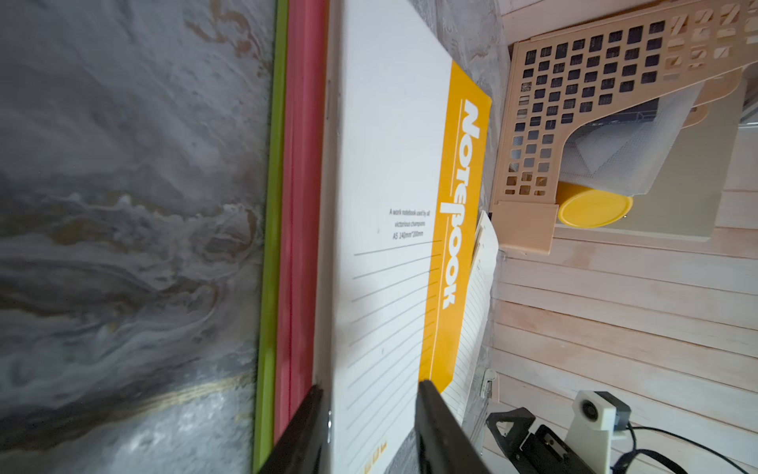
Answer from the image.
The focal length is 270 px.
In the gripper's forward direction, the gap from the tips to the cover at (394, 163) measures 5 cm.
The sideways correction needed to align the end effector with the cover at (394, 163) is 1 cm right.
